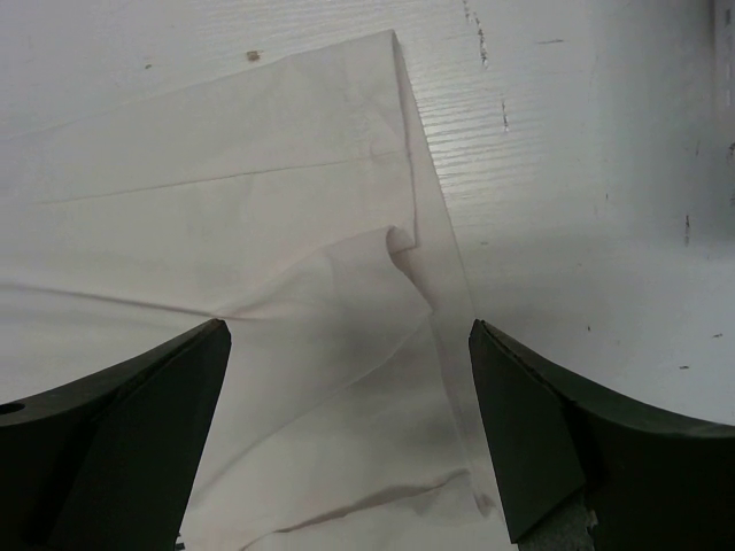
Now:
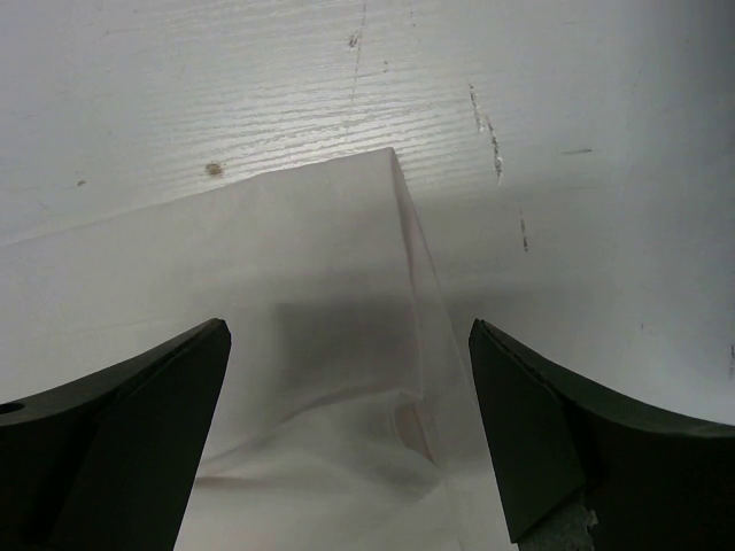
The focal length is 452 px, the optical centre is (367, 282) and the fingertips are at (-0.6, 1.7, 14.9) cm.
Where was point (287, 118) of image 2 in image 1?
[314, 9]
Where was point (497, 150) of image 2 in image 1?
[483, 41]
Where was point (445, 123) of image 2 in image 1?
[439, 16]
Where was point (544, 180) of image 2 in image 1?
[522, 67]
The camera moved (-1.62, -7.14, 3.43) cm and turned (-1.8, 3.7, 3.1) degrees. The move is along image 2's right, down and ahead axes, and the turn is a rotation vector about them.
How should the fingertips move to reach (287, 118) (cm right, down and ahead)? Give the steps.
In image 1: (314, 9)
Lens distortion: small
Without the rotation = (314, 9) rotated by (1.8, -3.7, -3.1) degrees = (267, -10)
Parallax in y = -10 - 118 = -128 px
Pixels from centre = -10 - 282 = -292 px
Depth = (focal length * move down - pixels from centre * move ahead) / parallax = (452 * (-7.14) - (-292) * 3.43) / (-128) = (-3227.28 - (-1001.56)) / (-128) = -2225.72 / (-128) = 17.4 cm
Right of the camera = (x - centre x) * depth / focal length = (287 - 367) * 17.4 / 452 = -3.1 cm
Down from the camera = (y - centre y) * depth / focal length = (118 - 282) * 17.4 / 452 = -6.3 cm
From the fingertips = (right, down, depth) - fingertips = (-3.1, -6.3, 17.4) - (-0.6, 1.7, 14.9) = (-2.5, -8.0, 2.5) cm
If I closed now, would that point be between the fingertips? no
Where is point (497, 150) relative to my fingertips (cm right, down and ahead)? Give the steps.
In image 1: (483, 41)
Lens distortion: small
Without the rotation = (483, 41) rotated by (1.8, -3.7, -3.1) degrees = (441, 21)
Parallax in y = 21 - 150 = -129 px
Pixels from centre = 21 - 282 = -261 px
Depth = (focal length * move down - pixels from centre * move ahead) / parallax = (452 * (-7.14) - (-261) * 3.43) / (-129) = (-3227.28 - (-895.23)) / (-129) = -2332.05 / (-129) = 18.1 cm
Right of the camera = (x - centre x) * depth / focal length = (497 - 367) * 18.1 / 452 = 5.2 cm
Down from the camera = (y - centre y) * depth / focal length = (150 - 282) * 18.1 / 452 = -5.3 cm
From the fingertips = (right, down, depth) - fingertips = (5.2, -5.3, 18.1) - (-0.6, 1.7, 14.9) = (5.8, -7.0, 3.2) cm
If I closed now, would that point be between the fingertips? no
